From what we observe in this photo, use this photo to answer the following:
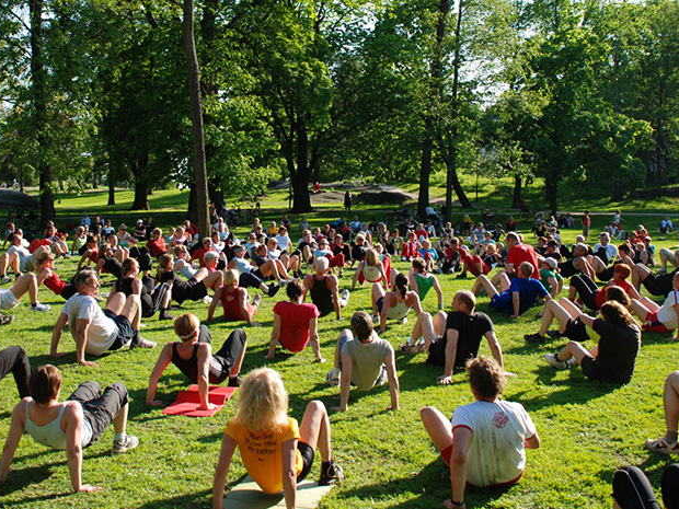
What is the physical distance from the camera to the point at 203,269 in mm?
12429

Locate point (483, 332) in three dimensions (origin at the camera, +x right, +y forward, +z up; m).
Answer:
(1.84, 7.84, -1.00)

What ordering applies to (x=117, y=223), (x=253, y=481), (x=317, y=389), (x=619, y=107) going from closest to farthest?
(x=253, y=481) < (x=317, y=389) < (x=117, y=223) < (x=619, y=107)

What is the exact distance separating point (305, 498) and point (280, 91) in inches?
1236

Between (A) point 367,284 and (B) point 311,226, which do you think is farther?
(B) point 311,226

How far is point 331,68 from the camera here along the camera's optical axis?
120 ft

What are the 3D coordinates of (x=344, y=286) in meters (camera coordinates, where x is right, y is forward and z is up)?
(0.11, 15.71, -0.83)

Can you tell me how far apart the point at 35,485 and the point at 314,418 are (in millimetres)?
2522

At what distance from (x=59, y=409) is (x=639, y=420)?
586 cm

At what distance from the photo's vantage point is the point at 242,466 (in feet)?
18.3

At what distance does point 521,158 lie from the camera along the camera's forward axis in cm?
3666

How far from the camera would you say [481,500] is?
499 cm

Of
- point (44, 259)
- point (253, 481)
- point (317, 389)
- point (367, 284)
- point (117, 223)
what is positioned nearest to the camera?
point (253, 481)

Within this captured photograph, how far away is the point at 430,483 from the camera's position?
17.5ft

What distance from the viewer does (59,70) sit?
23348 mm

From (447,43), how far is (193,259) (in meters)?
19.1

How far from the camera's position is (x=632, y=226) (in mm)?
35436

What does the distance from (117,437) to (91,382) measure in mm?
598

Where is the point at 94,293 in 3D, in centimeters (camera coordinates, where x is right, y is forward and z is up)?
(-346, 823, -56)

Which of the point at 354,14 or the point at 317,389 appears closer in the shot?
the point at 317,389

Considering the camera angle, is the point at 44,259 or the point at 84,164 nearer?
the point at 44,259

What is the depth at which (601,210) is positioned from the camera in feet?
144

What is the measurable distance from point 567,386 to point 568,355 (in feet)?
2.14
